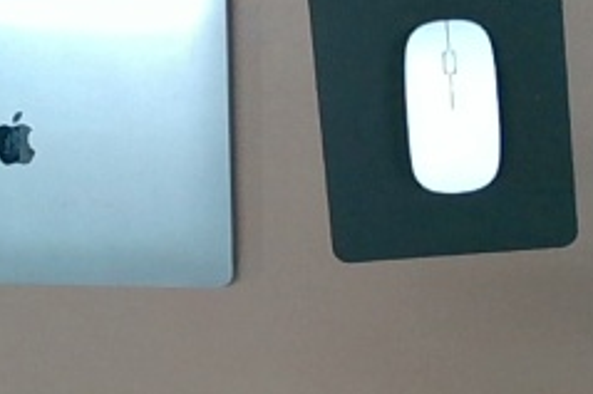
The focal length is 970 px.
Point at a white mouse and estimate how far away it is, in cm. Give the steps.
Position in the image: (450, 65)
Edge pixels: (444, 21), (459, 192)
Apparent span = √((459 - 444)² + (192 - 21)²) = 172 px
Physical span ≈ 11.2 cm
Distance = focal length · physical span / apparent span = 970 · 11.2 / 172 = 63.2 cm
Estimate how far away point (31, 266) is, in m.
0.67
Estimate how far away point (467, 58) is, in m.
0.63
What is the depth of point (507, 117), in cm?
63.4
